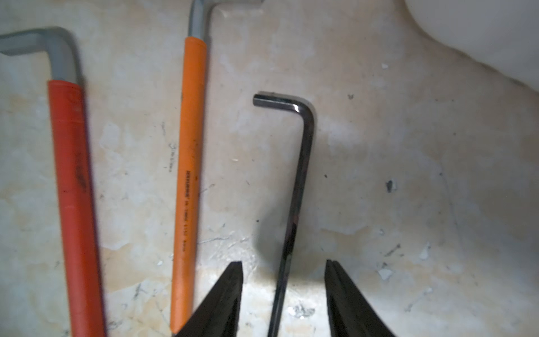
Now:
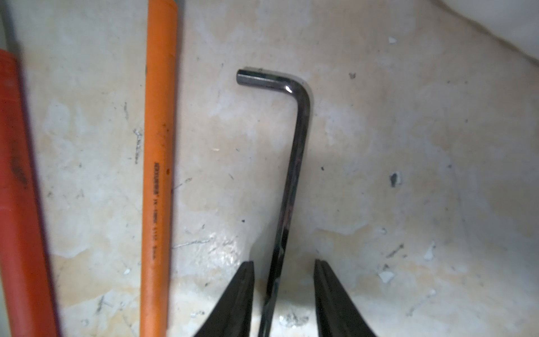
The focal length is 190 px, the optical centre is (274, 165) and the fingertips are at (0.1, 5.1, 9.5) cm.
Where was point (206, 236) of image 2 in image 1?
[226, 234]
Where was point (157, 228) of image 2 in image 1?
[187, 225]
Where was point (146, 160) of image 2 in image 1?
[180, 169]
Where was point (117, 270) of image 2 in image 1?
[152, 261]
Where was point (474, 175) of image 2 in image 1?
[464, 182]
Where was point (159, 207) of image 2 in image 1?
[189, 207]
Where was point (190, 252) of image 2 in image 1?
[212, 248]
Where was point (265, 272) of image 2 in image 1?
[276, 265]
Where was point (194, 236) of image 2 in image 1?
[216, 234]
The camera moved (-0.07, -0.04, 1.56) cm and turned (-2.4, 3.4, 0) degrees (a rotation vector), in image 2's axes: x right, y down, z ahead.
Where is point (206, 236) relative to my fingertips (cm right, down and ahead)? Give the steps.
In image 1: (226, 234)
Lens distortion: small, but non-square pixels can throw off triangulation
Estimated depth ≈ 9.2 cm
Right of the camera ≈ -3.4 cm
Down from the camera ≈ 3.3 cm
Offset = (right, down, depth) − fingertips = (-3.4, 3.3, 9.2) − (0.1, 5.1, 9.5) = (-3.5, -1.8, -0.3) cm
Would the fingertips close on that exact spot? maybe
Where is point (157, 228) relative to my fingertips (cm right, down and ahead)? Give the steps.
In image 1: (187, 225)
Lens distortion: small
Corrected for the turn = (187, 225) rotated by (2.4, -3.4, 0) degrees = (174, 218)
Parallax in x = 174 − 157 = 17 px
Pixels from centre = 174 − 274 = -100 px
Depth = (focal length × move right − pixels from centre × move ahead) / parallax = (190 × (-0.07) − (-100) × 1.56) / 17 = (-13.3 − (-156)) / 17 = 142.7 / 17 = 8.4 cm
Right of the camera ≈ -5.2 cm
Down from the camera ≈ 2.6 cm
Offset = (right, down, depth) − fingertips = (-5.2, 2.6, 8.4) − (0.1, 5.1, 9.5) = (-5.3, -2.5, -1.1) cm
Would the fingertips close on that exact spot? no
